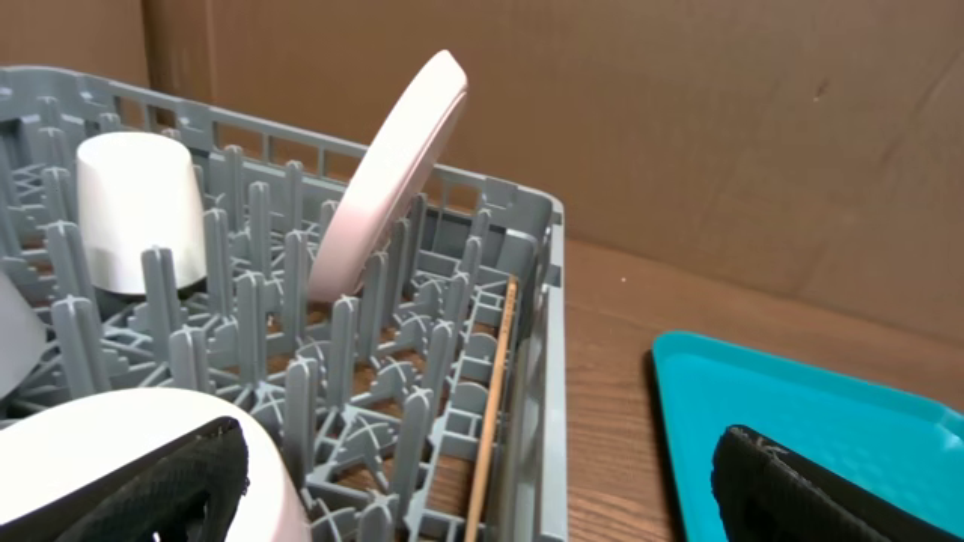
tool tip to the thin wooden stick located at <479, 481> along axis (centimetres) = 10.8
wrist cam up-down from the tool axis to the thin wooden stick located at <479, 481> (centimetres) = 13.5 down
